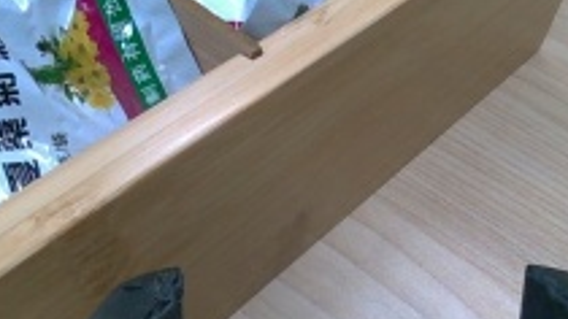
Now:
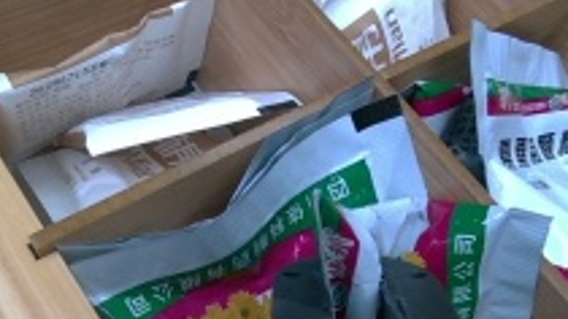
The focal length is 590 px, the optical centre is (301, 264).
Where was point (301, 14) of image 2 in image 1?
out of view
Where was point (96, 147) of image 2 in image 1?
out of view
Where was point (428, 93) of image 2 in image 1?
out of view
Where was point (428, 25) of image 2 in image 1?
out of view
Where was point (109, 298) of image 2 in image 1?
out of view
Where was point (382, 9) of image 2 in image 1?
out of view
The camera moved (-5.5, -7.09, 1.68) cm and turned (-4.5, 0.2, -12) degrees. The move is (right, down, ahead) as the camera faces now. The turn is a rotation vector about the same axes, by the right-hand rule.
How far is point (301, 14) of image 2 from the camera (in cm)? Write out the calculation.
In image 1: out of view, so can't triangulate
Estimated depth ≈ 12.6 cm
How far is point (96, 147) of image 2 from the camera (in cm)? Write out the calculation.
In image 1: out of view, so can't triangulate
Estimated depth ≈ 12.0 cm
